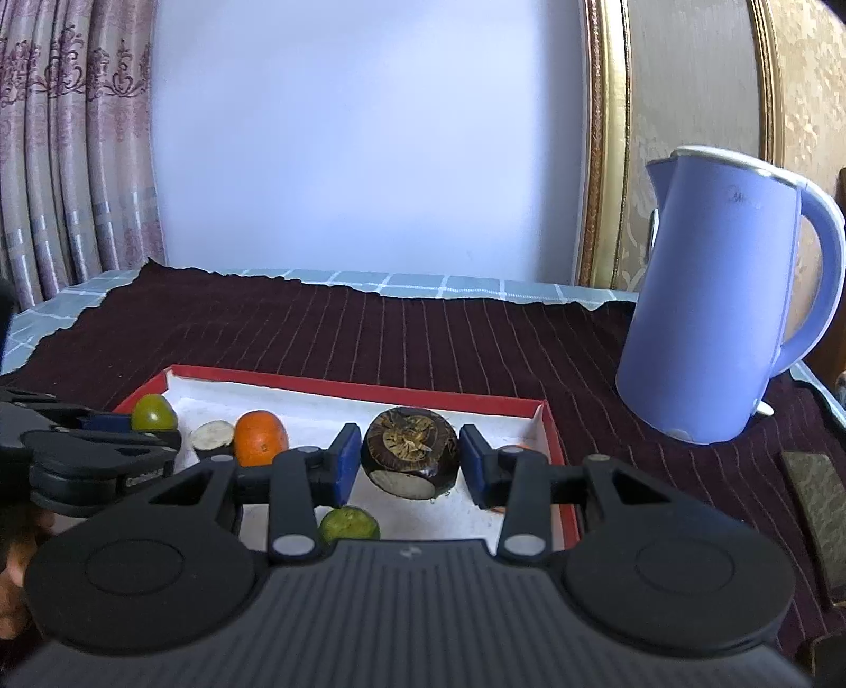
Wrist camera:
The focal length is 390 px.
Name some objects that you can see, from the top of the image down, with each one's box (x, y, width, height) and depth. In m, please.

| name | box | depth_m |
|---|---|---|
| blue electric kettle | [616, 146, 230, 299] | 0.237 |
| white tray with red rim | [115, 365, 463, 188] | 0.290 |
| orange fruit | [234, 410, 55, 56] | 0.225 |

